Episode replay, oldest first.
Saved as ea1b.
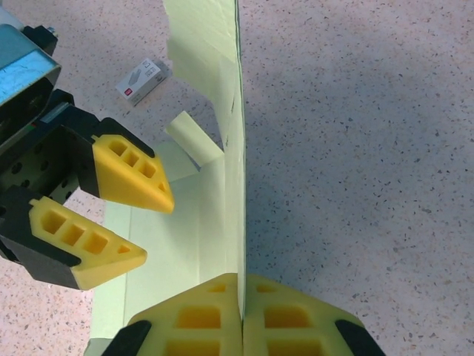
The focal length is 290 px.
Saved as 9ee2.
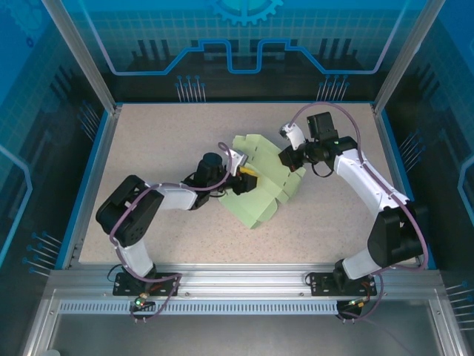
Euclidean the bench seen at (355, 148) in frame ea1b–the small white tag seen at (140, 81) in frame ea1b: 25.4 centimeters
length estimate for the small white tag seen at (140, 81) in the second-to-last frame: 5.4 centimeters
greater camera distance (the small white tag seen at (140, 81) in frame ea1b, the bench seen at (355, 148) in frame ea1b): the small white tag
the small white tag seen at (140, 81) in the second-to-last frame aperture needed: 3.4 centimeters
